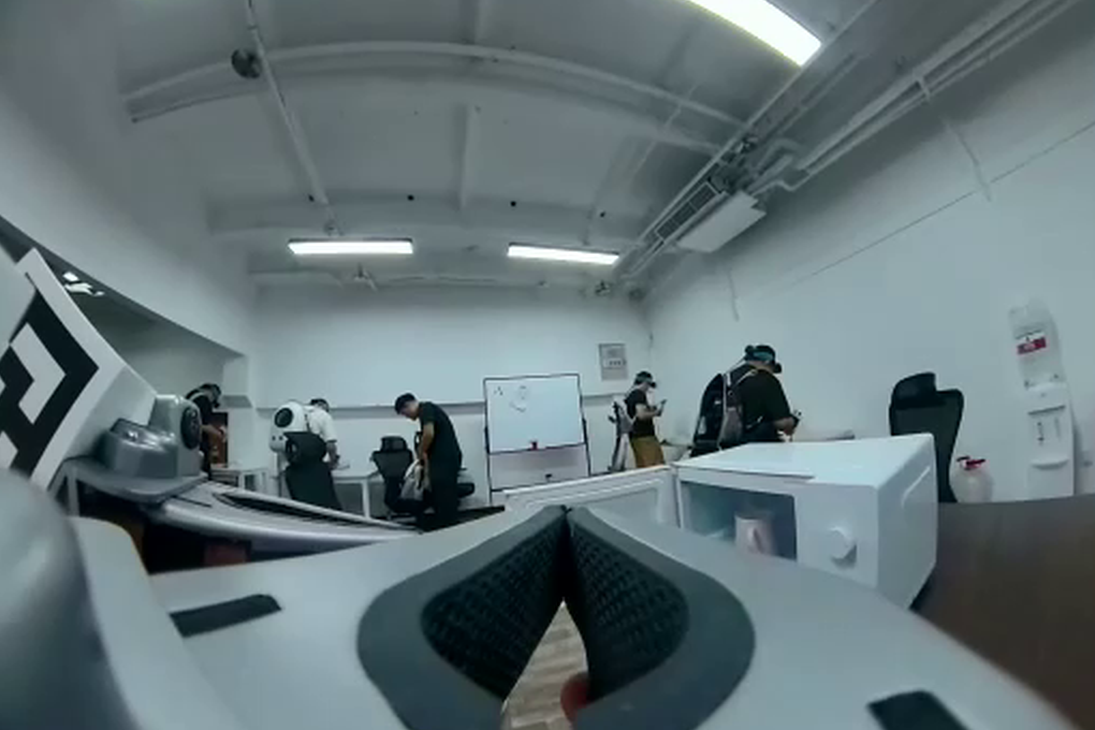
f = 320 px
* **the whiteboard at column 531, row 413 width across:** 1.15 metres.
